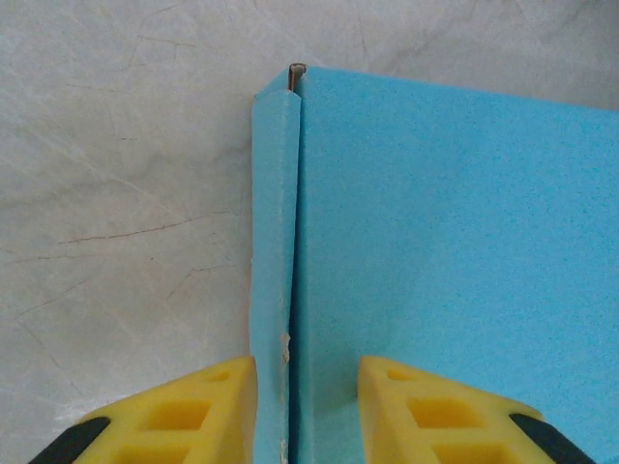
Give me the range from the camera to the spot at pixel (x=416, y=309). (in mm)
The spot at pixel (x=416, y=309) appears at a camera distance of 100 mm.
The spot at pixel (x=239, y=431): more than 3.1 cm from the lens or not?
Yes
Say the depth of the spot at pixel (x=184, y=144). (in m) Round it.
The camera sees the spot at pixel (x=184, y=144) at a depth of 0.10 m.
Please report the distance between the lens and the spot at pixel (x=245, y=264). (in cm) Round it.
In camera coordinates, the spot at pixel (x=245, y=264) has a depth of 11 cm.
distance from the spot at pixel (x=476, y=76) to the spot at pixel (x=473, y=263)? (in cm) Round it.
The 3D distance between the spot at pixel (x=476, y=76) and the spot at pixel (x=473, y=263) comes to 7 cm.
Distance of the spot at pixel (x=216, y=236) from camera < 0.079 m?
No
